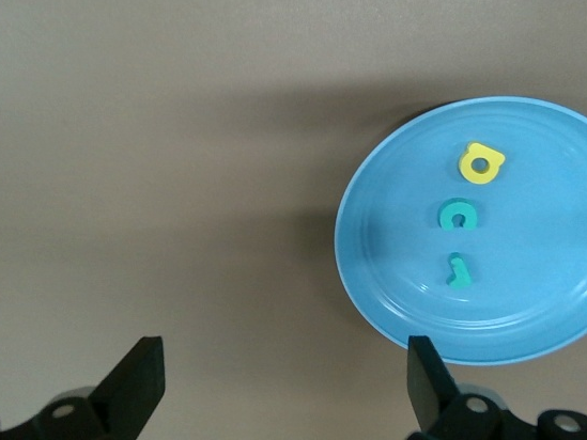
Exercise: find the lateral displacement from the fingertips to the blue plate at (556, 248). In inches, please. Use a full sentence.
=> The lateral move that lines the hand up with the blue plate at (556, 248) is 7.0 inches right.
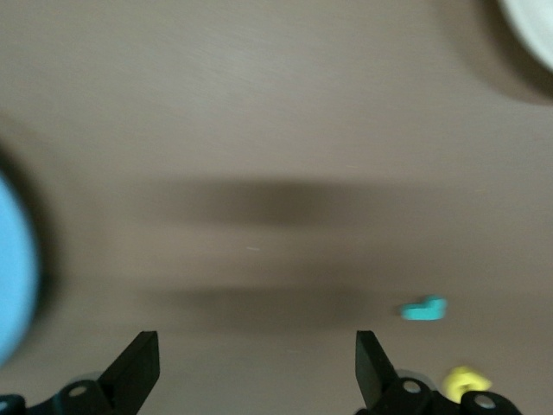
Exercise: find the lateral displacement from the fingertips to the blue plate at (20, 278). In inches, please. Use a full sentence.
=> The lateral move that lines the hand up with the blue plate at (20, 278) is 6.0 inches left.
